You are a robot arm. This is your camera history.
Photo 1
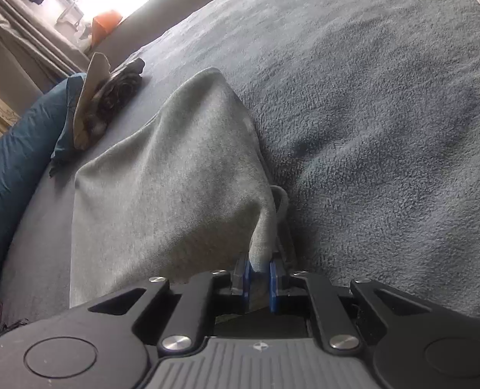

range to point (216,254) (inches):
6
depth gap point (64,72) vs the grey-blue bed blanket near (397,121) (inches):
47
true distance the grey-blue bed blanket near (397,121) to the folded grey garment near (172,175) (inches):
7
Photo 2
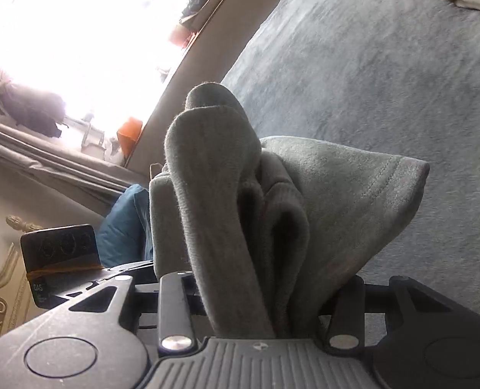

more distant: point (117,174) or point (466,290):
point (117,174)
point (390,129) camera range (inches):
11
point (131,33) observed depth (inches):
75
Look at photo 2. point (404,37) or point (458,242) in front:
point (458,242)
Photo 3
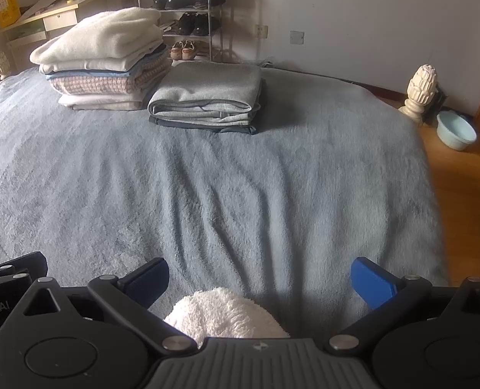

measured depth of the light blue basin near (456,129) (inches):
56
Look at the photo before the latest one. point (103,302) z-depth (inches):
3
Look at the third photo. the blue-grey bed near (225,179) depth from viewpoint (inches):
21
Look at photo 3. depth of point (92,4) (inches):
46
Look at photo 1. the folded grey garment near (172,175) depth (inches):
8
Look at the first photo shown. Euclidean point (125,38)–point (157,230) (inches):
69
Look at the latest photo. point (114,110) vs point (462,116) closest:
point (114,110)
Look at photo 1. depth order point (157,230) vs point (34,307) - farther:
point (34,307)
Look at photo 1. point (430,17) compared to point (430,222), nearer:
point (430,222)
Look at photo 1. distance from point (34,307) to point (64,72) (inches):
60
